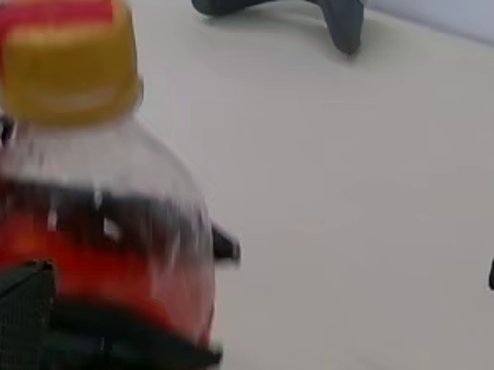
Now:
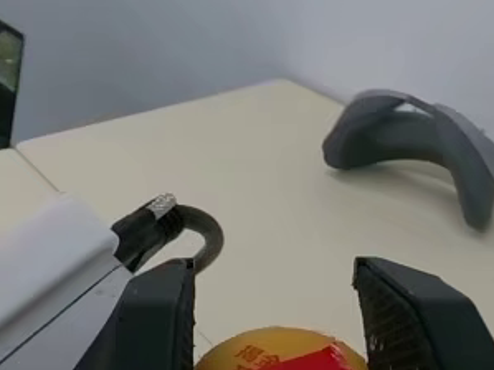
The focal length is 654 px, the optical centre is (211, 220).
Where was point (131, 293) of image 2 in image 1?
on the gripper
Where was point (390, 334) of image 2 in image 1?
on the gripper
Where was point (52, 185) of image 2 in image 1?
out of view
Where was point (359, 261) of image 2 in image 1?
on the gripper
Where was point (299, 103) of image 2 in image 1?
out of view
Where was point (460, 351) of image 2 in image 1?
on the gripper
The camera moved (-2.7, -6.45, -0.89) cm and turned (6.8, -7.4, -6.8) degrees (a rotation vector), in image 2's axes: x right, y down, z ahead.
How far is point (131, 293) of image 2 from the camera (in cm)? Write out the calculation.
Same point in image 1: it moves with the camera, so can't triangulate
Estimated depth ≈ 7.9 cm
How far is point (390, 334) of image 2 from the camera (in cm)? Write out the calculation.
Same point in image 1: it moves with the camera, so can't triangulate
Estimated depth ≈ 8.4 cm
